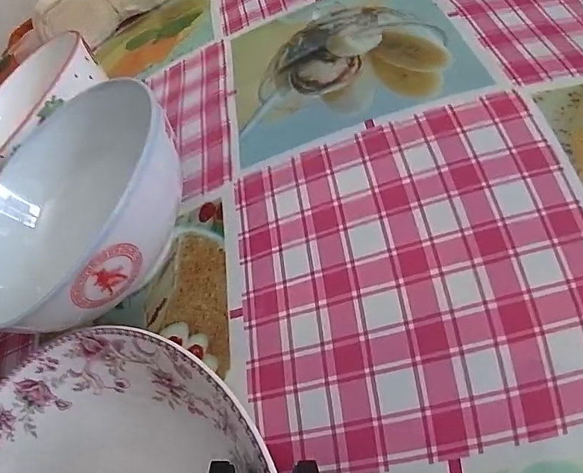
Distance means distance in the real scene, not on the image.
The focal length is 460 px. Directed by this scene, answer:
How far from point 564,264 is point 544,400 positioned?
42 millimetres

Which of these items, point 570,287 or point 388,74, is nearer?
point 570,287

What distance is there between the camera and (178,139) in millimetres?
230

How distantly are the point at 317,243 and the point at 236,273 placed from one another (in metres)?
0.03

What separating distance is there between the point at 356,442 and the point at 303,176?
10.2 centimetres

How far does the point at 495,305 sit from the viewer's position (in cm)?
12.5

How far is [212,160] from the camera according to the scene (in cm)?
21.0

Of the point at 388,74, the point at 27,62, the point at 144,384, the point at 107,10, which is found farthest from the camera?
the point at 107,10

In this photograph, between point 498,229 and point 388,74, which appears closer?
point 498,229

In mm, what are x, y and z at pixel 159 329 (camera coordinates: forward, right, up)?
(172, -52, -36)

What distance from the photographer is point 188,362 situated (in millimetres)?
126

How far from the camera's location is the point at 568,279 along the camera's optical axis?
0.12m

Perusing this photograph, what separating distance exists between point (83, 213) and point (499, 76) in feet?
0.61

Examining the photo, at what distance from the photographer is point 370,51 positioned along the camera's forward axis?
204mm

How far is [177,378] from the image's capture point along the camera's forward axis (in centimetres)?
13.3

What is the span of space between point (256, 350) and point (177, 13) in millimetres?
280

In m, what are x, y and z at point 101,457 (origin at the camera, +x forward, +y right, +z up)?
(0.145, -0.072, -0.080)

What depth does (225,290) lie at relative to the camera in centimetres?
16.8

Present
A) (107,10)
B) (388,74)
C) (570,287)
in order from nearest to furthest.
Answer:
1. (570,287)
2. (388,74)
3. (107,10)

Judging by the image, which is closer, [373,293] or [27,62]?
[373,293]

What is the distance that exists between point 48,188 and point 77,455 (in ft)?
0.42

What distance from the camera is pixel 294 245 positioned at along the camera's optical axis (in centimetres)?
16.6

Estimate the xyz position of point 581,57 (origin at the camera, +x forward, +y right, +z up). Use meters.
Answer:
(0.158, 0.122, 0.085)
